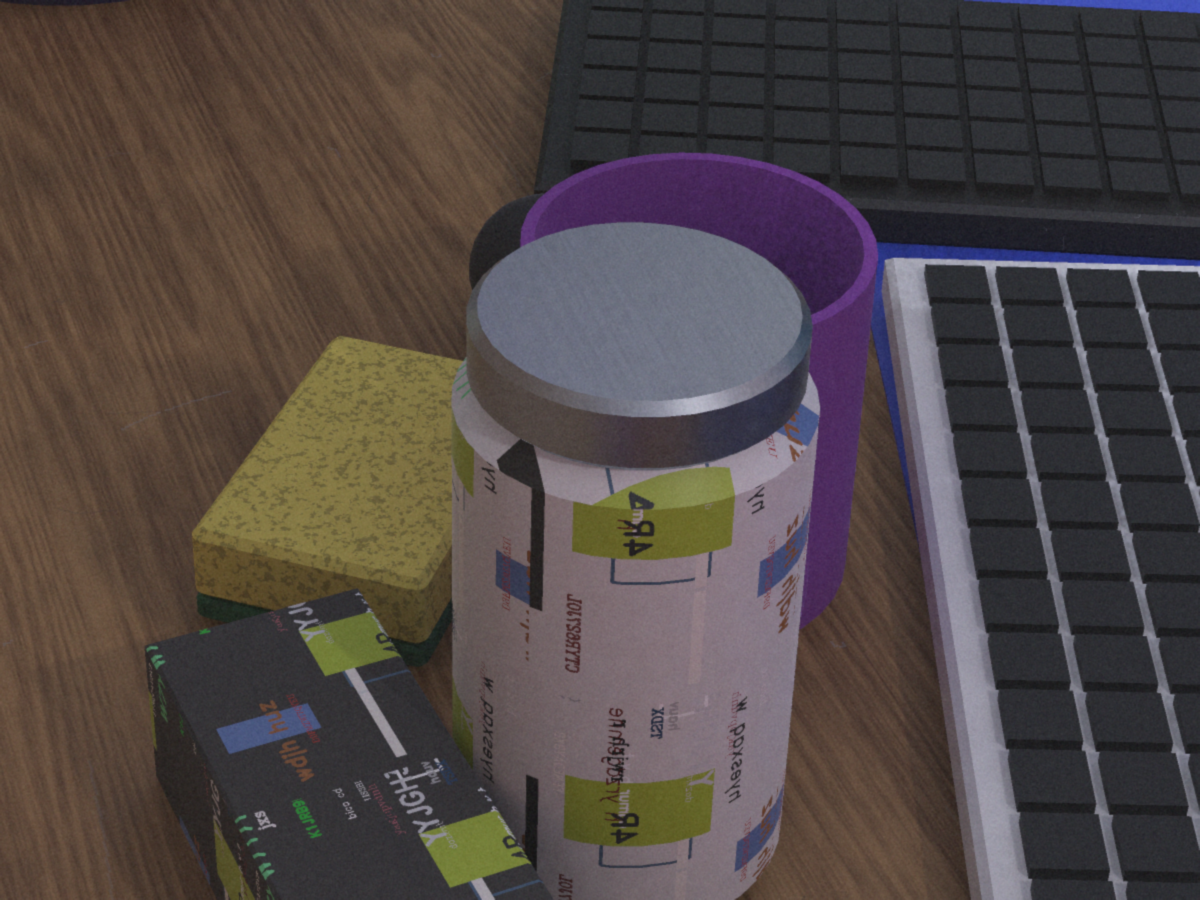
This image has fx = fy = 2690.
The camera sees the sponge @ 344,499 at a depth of 61.5 centimeters.
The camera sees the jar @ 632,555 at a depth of 47.9 centimeters.
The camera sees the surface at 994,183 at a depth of 75.3 centimeters.
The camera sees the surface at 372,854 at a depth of 50.5 centimeters.
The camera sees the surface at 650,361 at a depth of 47.5 centimeters.
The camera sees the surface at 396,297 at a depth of 73.0 centimeters.
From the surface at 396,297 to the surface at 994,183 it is 17.0 centimeters.
